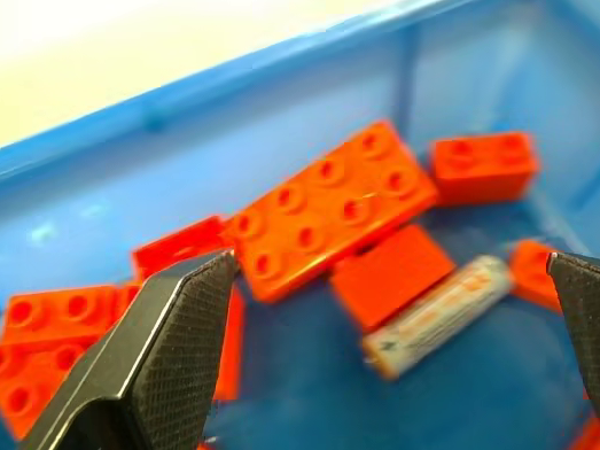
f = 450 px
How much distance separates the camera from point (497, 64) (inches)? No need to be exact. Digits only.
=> 6
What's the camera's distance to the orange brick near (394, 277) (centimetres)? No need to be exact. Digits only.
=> 14
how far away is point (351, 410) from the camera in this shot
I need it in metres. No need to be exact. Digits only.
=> 0.14
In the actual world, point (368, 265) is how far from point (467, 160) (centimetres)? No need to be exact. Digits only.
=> 5
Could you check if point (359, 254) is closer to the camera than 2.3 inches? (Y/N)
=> N
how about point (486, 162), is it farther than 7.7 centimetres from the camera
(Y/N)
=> Y
